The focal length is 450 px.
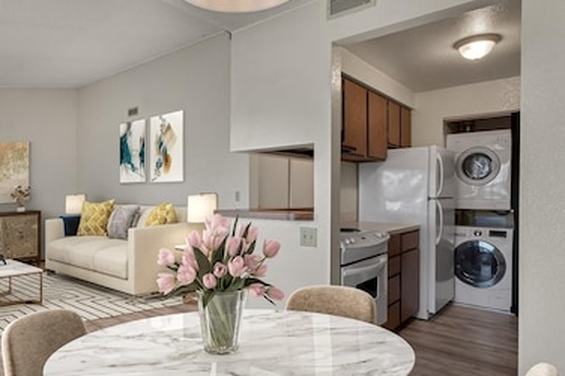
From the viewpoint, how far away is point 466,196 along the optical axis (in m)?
5.07

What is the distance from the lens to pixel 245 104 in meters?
3.33

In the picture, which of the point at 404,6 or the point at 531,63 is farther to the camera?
the point at 404,6

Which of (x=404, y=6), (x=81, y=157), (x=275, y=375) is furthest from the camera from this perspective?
(x=81, y=157)

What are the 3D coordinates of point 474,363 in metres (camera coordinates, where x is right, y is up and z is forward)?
(1.34, -1.24, 3.36)

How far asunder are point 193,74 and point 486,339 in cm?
395

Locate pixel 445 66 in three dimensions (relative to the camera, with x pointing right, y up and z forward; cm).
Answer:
(154, 117, 455)

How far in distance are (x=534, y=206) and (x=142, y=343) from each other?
1754 millimetres

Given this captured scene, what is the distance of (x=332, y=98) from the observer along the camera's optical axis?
288 cm

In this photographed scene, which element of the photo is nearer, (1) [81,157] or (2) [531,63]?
(2) [531,63]

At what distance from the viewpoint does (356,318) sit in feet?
6.34

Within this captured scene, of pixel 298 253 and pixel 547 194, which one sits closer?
pixel 547 194

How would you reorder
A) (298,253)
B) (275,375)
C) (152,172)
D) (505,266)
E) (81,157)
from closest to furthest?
(275,375) < (298,253) < (505,266) < (152,172) < (81,157)

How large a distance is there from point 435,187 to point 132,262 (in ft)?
10.1

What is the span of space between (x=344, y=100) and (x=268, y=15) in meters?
1.01

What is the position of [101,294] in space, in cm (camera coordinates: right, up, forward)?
(-205, -119, 483)

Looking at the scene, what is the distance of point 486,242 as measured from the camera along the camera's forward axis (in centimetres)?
494

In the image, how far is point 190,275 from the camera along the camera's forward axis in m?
1.23

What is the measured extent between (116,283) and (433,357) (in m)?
3.11

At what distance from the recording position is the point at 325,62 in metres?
2.88

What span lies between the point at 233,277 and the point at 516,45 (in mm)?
3688

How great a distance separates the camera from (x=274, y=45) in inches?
124

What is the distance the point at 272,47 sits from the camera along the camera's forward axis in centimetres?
317
